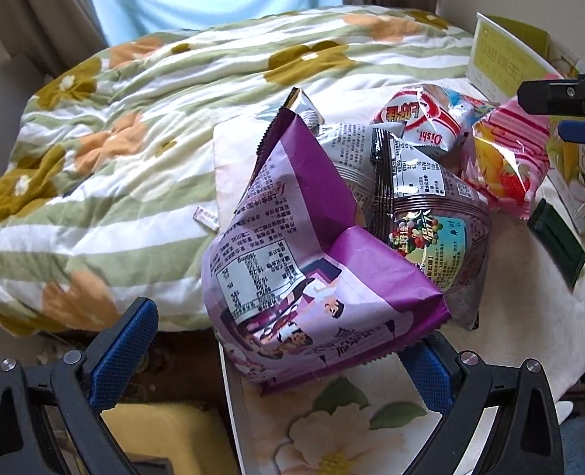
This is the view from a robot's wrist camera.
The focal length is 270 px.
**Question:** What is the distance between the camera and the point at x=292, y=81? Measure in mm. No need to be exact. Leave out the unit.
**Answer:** 614

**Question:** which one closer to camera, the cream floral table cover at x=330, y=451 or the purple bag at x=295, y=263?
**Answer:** purple bag

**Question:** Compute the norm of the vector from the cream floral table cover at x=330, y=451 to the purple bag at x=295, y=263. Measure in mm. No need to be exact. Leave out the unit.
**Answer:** 153

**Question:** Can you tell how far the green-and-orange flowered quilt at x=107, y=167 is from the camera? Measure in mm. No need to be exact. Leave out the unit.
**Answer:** 563

